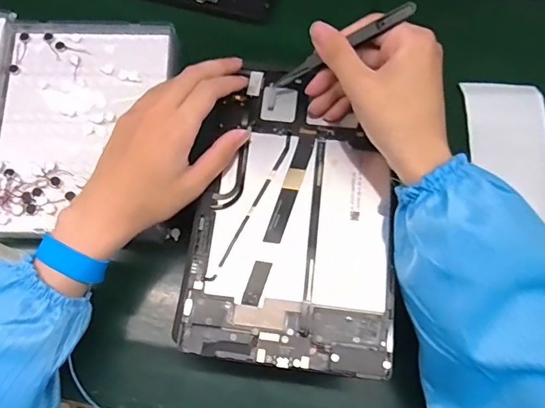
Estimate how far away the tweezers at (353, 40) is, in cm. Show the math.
Edges: (273, 85), (417, 5)
Actual size across the line of sight ≈ 12.3 cm
Apparent size = √((417 − 273)² + (85 − 5)²) = 165 px
Focal length ≈ 460 px
Depth = focal length × actual size ÷ apparent size = 460 × 12.3 ÷ 165 = 34.3 cm
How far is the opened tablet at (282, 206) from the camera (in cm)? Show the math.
Edges: (280, 72), (280, 369)
Actual size across the line of sight ≈ 23.0 cm
Apparent size = 369 − 72 = 297 px
Depth = focal length × actual size ÷ apparent size = 460 × 23.0 ÷ 297 = 35.6 cm
